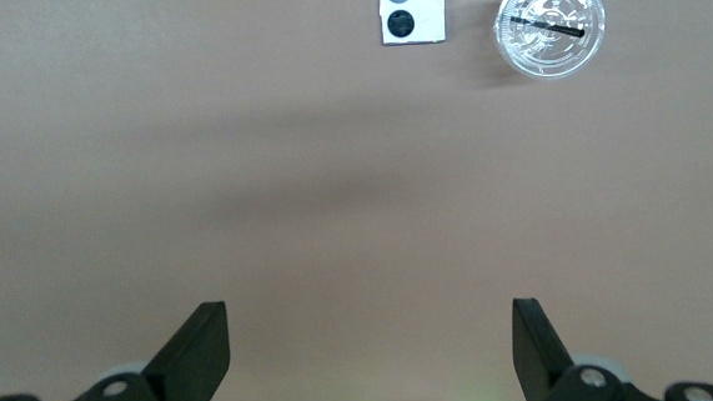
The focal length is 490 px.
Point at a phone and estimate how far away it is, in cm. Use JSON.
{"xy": [412, 6], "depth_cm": 56.9}
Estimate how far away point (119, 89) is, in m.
0.609
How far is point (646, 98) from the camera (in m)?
0.579
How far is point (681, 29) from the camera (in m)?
0.560
